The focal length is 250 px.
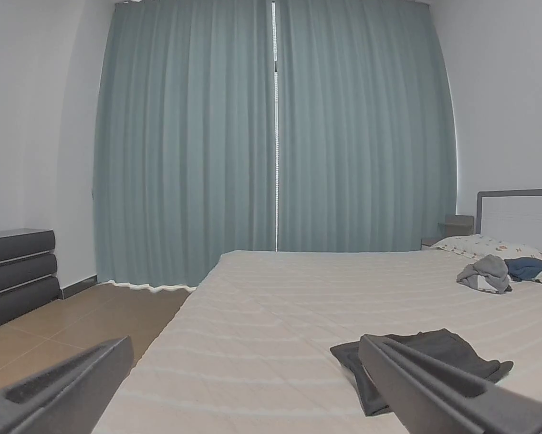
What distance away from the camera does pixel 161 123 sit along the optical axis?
1.895m

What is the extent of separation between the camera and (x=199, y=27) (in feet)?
6.044

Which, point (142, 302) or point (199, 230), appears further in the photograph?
point (199, 230)

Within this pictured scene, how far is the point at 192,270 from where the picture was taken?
6.420ft

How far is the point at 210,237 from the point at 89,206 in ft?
3.778

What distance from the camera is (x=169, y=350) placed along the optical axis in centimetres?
44.5

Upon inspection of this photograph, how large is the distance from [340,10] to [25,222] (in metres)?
3.367

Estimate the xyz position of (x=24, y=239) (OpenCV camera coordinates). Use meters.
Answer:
(-1.645, 0.149, 1.169)

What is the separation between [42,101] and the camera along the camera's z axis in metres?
1.395

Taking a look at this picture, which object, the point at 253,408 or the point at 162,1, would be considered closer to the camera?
the point at 253,408

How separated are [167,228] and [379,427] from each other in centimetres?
196.3

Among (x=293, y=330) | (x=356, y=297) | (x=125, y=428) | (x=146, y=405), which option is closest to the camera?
(x=125, y=428)

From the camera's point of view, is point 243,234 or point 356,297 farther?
point 243,234

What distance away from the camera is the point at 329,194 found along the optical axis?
195.0 cm

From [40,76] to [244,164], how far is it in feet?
6.462

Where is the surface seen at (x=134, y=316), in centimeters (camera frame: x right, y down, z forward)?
(-88.0, 65.4, 139.5)

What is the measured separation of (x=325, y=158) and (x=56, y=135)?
83.86 inches

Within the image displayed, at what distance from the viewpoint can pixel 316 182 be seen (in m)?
1.942

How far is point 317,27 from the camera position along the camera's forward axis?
1.890m

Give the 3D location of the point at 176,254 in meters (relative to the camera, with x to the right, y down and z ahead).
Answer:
(-0.787, 0.312, 1.951)

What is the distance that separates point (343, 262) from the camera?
1.378 m

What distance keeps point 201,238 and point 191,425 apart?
5.722 feet

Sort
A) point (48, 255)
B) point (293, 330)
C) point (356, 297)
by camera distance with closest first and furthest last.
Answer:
point (293, 330) < point (356, 297) < point (48, 255)
